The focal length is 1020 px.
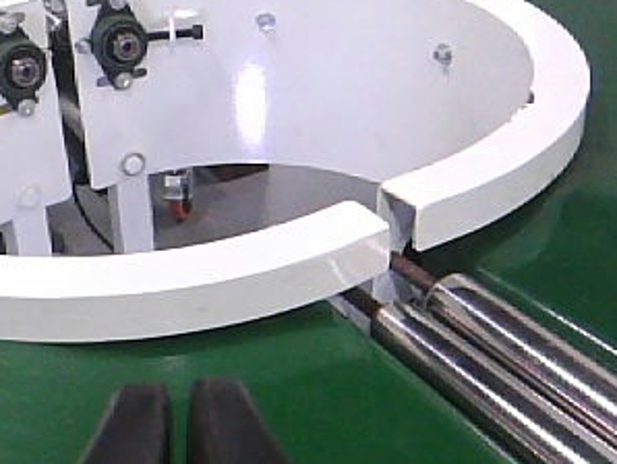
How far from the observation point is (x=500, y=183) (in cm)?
65.7

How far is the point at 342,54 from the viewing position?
1050 millimetres

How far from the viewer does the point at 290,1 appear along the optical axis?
3.447ft

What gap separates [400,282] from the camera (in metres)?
0.651

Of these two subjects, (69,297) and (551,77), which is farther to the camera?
(551,77)

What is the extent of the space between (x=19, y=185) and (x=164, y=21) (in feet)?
0.754

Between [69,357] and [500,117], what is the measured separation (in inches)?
17.54

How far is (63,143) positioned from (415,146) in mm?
365

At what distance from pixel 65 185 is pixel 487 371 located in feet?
2.116

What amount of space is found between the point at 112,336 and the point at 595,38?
0.589m

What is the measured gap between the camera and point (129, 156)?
1.118 m

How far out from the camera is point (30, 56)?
971mm

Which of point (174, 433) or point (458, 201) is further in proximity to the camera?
point (458, 201)

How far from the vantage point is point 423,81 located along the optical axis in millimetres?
1002

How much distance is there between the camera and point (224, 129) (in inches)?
44.12

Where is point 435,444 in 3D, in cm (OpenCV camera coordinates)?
(6.0, 10.2, 50.8)

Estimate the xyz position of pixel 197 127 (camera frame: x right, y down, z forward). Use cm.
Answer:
(-12.2, -11.6, 111.9)

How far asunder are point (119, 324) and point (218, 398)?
422 mm

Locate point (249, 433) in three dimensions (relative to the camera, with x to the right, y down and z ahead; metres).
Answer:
(-0.006, 0.021, 0.106)

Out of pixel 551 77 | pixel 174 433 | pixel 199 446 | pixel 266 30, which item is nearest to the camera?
pixel 199 446

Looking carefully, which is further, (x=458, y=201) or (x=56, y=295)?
(x=458, y=201)

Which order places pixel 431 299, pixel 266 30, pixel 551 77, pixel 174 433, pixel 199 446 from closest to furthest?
pixel 199 446 → pixel 174 433 → pixel 431 299 → pixel 551 77 → pixel 266 30

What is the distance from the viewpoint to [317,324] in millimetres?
586
